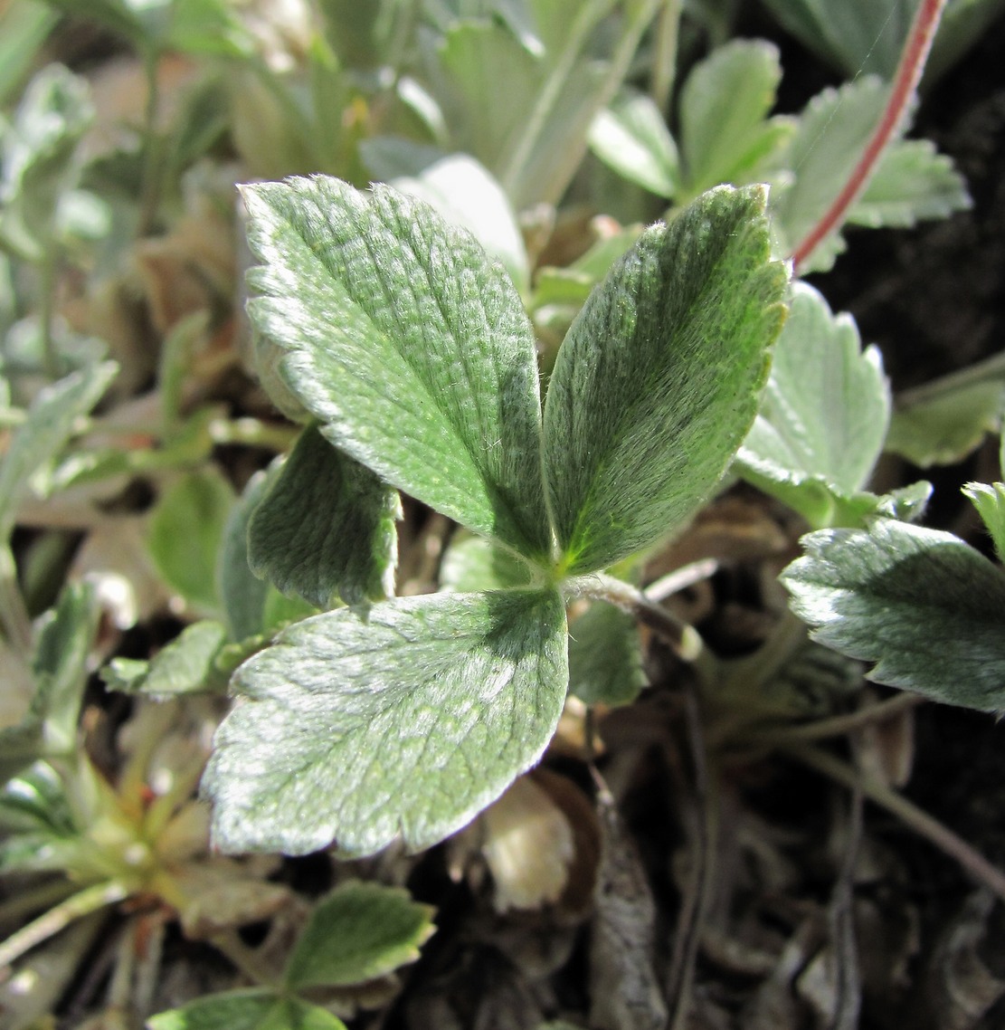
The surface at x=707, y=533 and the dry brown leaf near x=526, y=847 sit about 1.3 inches from each other.
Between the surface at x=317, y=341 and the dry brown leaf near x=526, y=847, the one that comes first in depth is the surface at x=317, y=341.
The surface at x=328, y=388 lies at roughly 3.4 inches from the camera.
